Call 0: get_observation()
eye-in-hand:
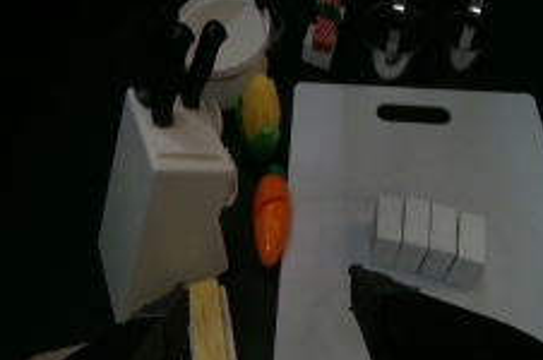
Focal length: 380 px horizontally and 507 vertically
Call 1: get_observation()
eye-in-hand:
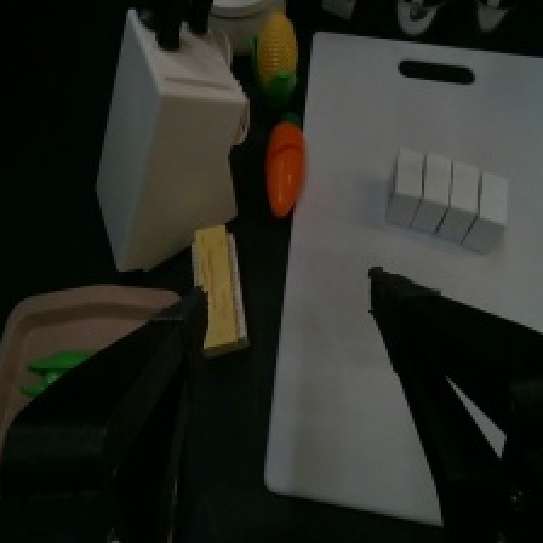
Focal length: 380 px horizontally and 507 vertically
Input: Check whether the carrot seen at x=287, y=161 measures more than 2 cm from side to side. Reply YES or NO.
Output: YES
